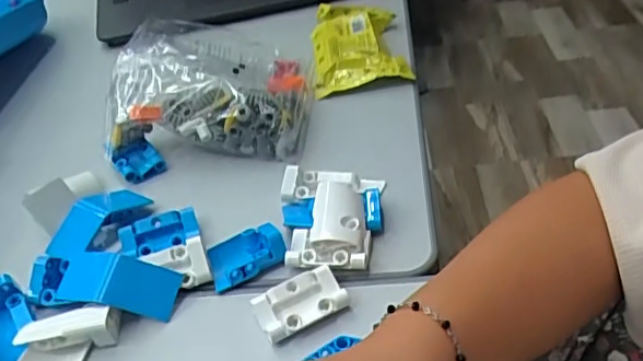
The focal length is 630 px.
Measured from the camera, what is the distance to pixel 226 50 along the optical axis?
1.884ft

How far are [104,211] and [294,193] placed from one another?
0.126m

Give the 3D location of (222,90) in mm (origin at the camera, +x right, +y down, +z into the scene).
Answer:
(-76, -70, 492)

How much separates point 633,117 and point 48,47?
49.61 inches

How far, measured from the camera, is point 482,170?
53.85 inches

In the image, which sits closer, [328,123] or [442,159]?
[328,123]

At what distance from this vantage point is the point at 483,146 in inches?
55.98

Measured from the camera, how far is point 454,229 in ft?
4.188

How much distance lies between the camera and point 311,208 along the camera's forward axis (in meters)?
0.435

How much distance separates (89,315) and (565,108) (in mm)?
1340

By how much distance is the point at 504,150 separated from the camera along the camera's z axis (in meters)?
1.390

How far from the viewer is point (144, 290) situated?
0.385m

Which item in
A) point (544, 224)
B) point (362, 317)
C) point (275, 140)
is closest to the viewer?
point (544, 224)

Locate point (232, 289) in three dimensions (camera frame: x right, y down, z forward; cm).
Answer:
(-5.4, 6.7, 39.2)

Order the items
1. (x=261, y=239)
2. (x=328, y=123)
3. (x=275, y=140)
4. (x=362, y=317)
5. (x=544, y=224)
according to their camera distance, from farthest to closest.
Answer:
1. (x=328, y=123)
2. (x=275, y=140)
3. (x=261, y=239)
4. (x=362, y=317)
5. (x=544, y=224)

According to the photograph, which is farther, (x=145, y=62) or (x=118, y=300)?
(x=145, y=62)

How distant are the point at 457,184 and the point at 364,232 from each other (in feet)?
3.179

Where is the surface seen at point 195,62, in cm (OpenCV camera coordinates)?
(-9.9, -9.3, 50.6)

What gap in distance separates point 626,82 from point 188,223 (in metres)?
1.390

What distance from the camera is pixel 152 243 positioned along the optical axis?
1.390 ft

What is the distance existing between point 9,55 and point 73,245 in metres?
0.304

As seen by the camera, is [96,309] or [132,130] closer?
[96,309]

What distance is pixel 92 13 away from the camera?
0.734 meters
